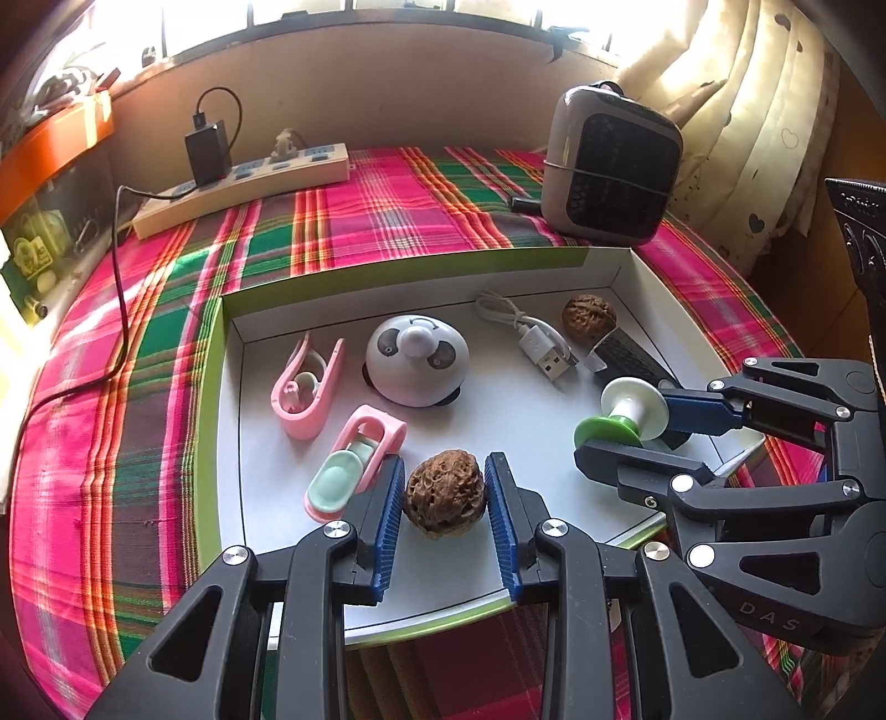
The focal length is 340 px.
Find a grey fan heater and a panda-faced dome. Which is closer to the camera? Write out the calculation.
Grey fan heater: at (608, 166), depth ≈ 20.0 cm
Panda-faced dome: at (415, 359), depth ≈ 14.0 cm
Depths: 14.0 < 20.0
Closer: panda-faced dome
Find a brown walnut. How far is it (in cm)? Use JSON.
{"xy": [446, 492], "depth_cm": 9.8}
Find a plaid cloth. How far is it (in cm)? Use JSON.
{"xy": [360, 221], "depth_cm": 24.2}
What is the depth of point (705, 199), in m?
0.482
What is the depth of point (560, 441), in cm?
14.4
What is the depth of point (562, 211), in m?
0.235
